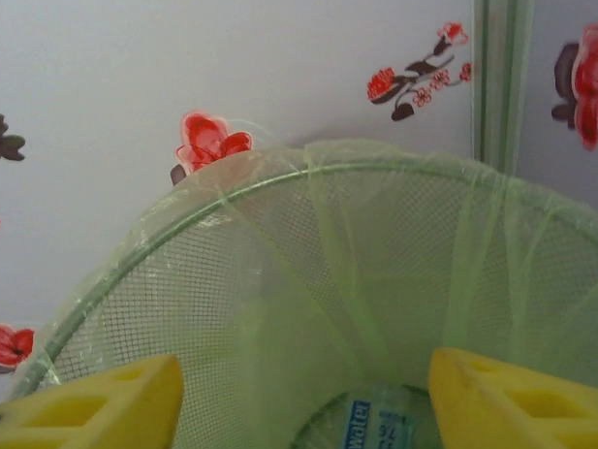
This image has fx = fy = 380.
closer one? the surface at (99,153) / the surface at (393,235)
1: the surface at (393,235)
2: the surface at (99,153)
Answer:
1
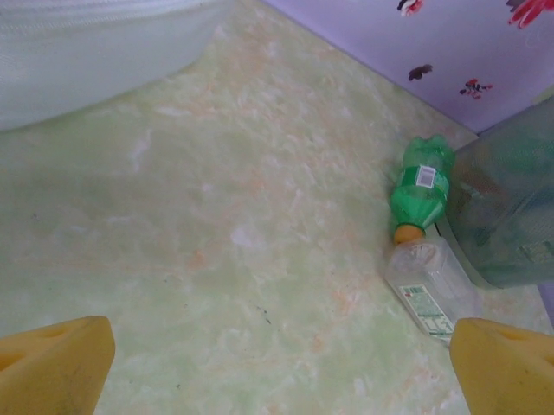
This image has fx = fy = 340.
closer one? the surface at (84,245) / the surface at (353,179)
1: the surface at (353,179)
2: the surface at (84,245)
Answer:
2
